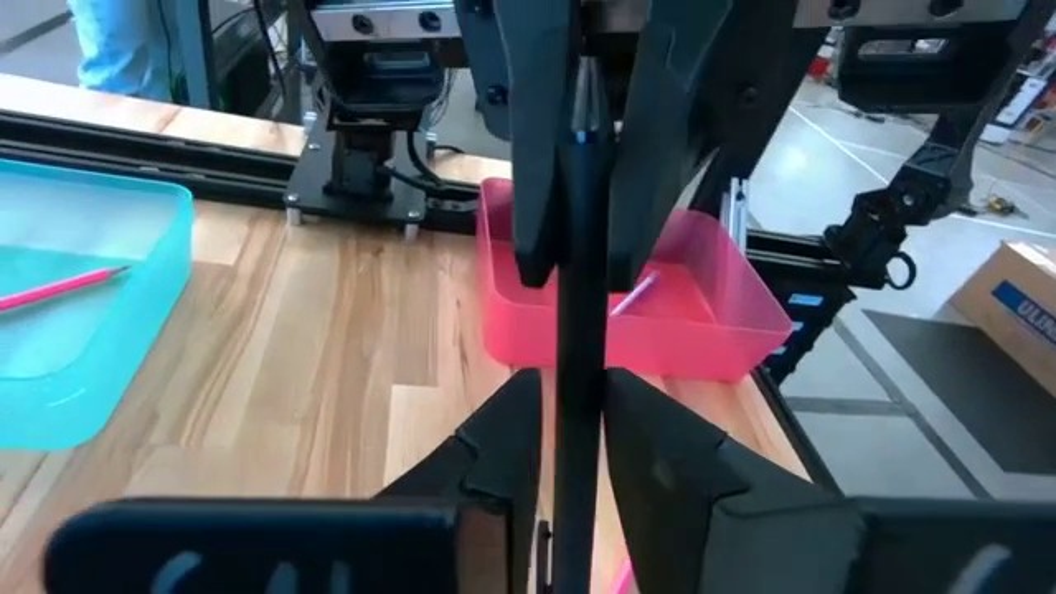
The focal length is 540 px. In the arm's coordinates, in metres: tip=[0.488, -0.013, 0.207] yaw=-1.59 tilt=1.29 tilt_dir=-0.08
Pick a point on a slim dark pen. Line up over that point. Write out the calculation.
Slim dark pen: at (575, 282)
Spot straight below the gripper: (581, 395)
Gap right in the picture ~ -0.008 m
Gap up in the picture ~ 0.005 m
Picture right, in the arm's axes = (cos(yaw), sin(yaw)) = (cos(-1.59), sin(-1.59)) = (-0.019, -1.000)
Picture up, in the arm's axes = (-sin(yaw), cos(yaw)) = (1.000, -0.019)
Move = gap right * picture right + gap up * picture up = -0.008 * (-0.019, -1.000) + 0.005 * (1.000, -0.019) = (0.005, 0.008) m
New position = tip + move = (0.488, -0.013) + (0.005, 0.008) = (0.493, -0.005) m
Distance to move = sqrt(0.005**2 + 0.008**2) = 0.009 m
Lined up before moving (within 0.02 m)? 0.009 < 0.02, so yes
